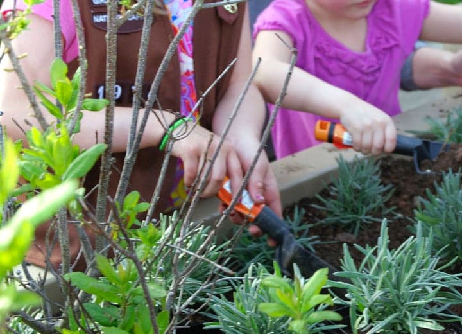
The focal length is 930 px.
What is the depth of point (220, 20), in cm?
129.9
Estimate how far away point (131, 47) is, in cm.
119.1
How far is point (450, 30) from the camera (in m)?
1.698
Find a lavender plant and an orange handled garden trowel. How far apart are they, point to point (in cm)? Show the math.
Lavender plant: at (443, 216), depth ≈ 105.0 cm
Orange handled garden trowel: at (400, 148), depth ≈ 131.7 cm
Difference across the image ≈ 8.3 cm
Depth difference = 131.7 − 105.0 = 26.7 cm
Straight-line distance = √(difference across the image² + depth difference²) = √(8.3² + 26.7²) = 28.0 cm
